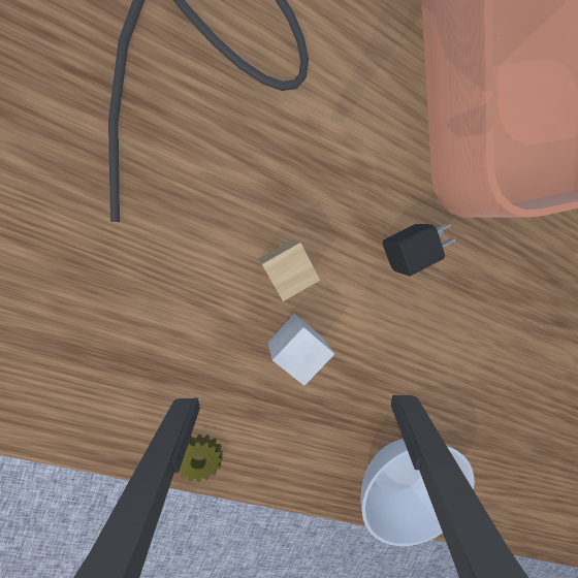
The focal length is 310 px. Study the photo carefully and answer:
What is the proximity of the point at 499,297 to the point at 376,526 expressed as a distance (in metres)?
0.244

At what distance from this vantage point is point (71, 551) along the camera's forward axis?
50.32 inches

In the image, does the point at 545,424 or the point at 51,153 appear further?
the point at 545,424

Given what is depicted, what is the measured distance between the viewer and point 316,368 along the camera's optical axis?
0.238 m

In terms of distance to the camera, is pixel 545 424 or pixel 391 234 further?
pixel 545 424

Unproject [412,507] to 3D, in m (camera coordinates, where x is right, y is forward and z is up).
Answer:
(0.125, 0.313, -0.221)

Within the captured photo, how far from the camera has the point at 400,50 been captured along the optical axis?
229mm

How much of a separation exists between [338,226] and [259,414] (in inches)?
7.00

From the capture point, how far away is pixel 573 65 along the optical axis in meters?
0.250

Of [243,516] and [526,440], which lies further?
[243,516]

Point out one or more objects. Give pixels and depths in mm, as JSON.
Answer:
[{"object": "gear", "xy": [203, 464], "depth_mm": 270}, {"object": "bowl", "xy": [400, 498], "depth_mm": 317}, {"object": "plug", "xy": [415, 248], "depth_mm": 232}, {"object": "bin", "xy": [519, 105], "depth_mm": 250}, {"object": "block", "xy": [289, 268], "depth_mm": 220}]

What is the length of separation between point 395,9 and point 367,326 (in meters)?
0.240

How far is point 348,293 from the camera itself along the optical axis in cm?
26.5

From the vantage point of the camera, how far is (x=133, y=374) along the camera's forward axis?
24.9 cm

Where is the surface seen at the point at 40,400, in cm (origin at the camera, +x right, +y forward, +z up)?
(-19.4, 24.2, -8.7)

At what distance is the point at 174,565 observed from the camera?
138.1cm

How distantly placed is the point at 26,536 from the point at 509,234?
73.69 inches

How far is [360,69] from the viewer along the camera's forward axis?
227 mm
